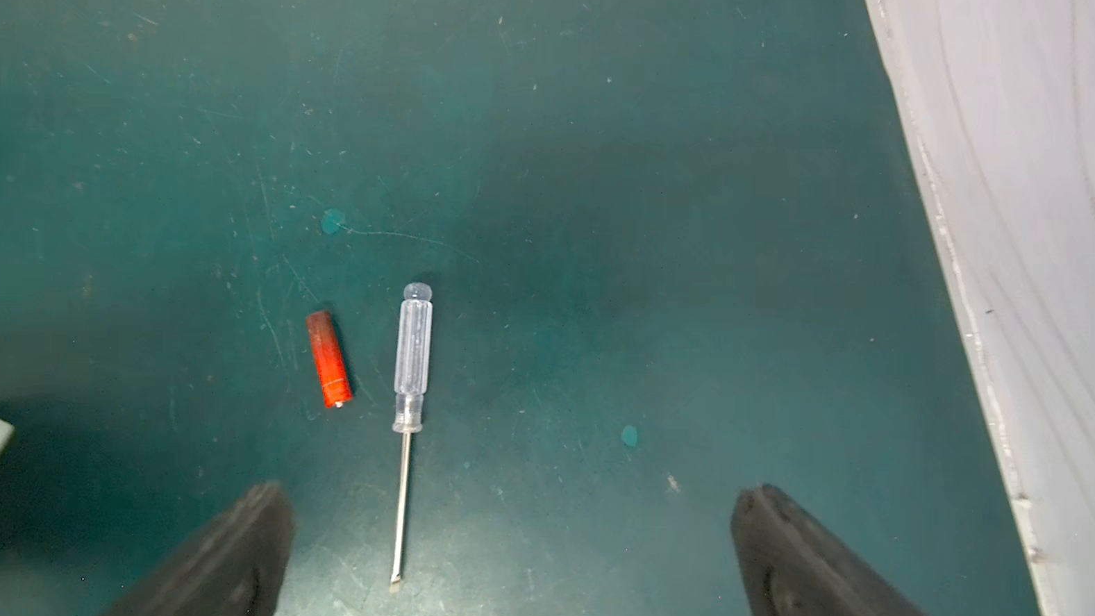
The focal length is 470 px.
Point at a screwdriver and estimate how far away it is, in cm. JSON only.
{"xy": [413, 361], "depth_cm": 27.0}
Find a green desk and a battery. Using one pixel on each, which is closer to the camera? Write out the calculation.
Green desk: at (544, 94), depth ≈ 33.4 cm
Battery: at (330, 361), depth ≈ 27.0 cm
Depths: 27.0 < 33.4
Closer to the camera: battery
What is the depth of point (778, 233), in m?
0.313
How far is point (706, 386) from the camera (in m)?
0.282
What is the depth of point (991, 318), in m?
0.290
